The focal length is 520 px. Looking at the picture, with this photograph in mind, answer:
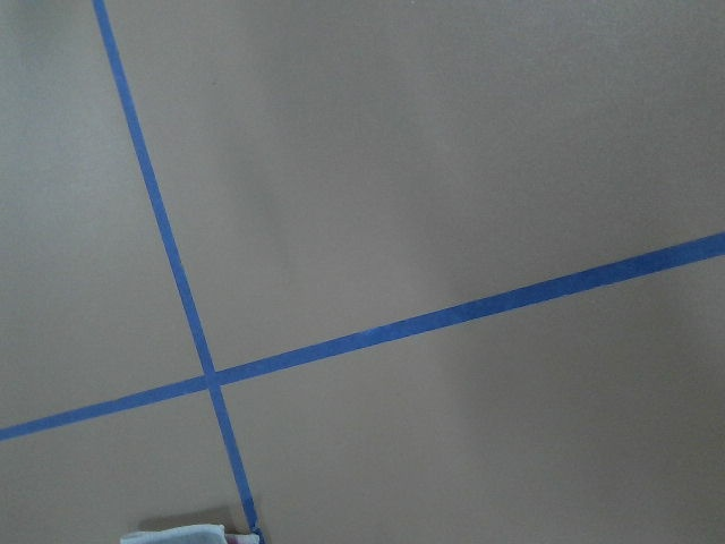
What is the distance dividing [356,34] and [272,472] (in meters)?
0.282

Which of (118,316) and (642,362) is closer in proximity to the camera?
(642,362)

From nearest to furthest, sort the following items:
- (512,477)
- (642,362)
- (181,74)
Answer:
1. (642,362)
2. (512,477)
3. (181,74)

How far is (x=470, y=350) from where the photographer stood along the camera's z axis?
0.960ft

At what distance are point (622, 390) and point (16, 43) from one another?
495mm

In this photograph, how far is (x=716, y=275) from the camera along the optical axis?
0.244 metres

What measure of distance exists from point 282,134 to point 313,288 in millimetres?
98

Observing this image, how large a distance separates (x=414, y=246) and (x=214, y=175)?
146mm

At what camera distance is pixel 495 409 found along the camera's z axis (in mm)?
290

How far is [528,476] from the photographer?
0.287 m

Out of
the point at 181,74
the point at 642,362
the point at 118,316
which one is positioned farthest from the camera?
the point at 118,316

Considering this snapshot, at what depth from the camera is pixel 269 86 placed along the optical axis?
1.077 ft

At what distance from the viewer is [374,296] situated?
31.2 cm

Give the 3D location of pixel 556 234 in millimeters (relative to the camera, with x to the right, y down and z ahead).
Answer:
(100, -19, 270)

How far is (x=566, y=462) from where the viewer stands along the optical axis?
0.912 feet

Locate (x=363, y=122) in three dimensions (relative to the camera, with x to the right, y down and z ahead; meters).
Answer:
(0.000, -0.086, 0.306)

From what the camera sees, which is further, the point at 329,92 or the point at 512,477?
the point at 329,92

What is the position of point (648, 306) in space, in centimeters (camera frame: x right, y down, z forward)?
(14.1, 1.8, 25.7)

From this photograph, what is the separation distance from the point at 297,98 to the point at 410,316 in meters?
0.150

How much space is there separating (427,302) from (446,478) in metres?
0.104

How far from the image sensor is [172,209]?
0.366 m

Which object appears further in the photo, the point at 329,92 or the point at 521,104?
the point at 329,92

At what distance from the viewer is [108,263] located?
1.292 ft
